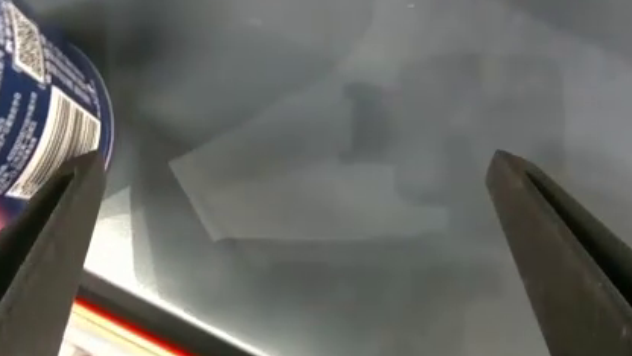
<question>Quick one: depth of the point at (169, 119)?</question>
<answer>Approx. 5.7 inches</answer>
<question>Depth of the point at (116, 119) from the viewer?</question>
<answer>Approx. 5.6 inches</answer>
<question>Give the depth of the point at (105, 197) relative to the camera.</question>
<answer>Approx. 5.5 inches</answer>
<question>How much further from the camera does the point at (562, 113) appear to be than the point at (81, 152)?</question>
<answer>Approx. 1.6 inches</answer>
